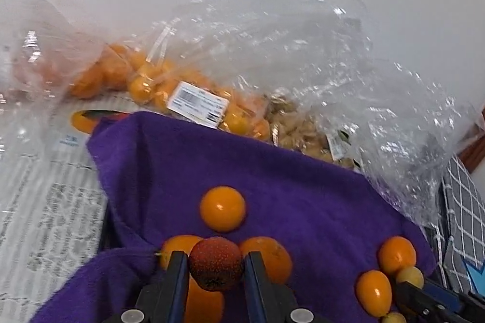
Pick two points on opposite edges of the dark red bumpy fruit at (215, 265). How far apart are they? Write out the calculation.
True size ≈ 2.4 cm
Opposite edges: (215, 236), (215, 291)
Size in pixels = 291 − 236 = 55 px
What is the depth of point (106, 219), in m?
0.167
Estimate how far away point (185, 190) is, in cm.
24.6
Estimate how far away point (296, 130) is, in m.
0.337
